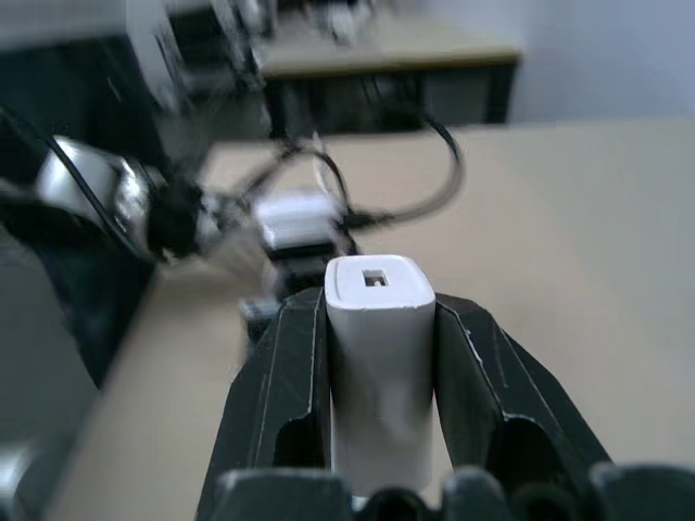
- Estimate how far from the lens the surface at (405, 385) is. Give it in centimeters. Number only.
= 8.5
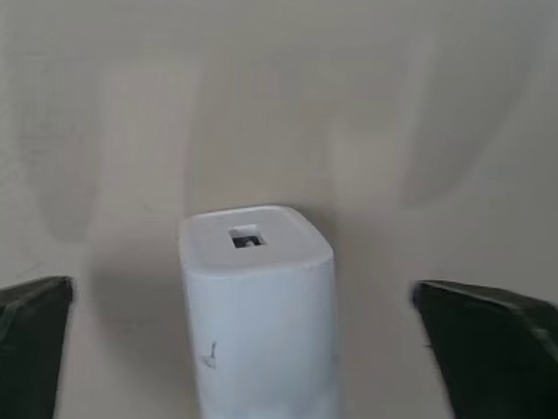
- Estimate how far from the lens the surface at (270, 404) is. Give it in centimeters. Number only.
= 9.5
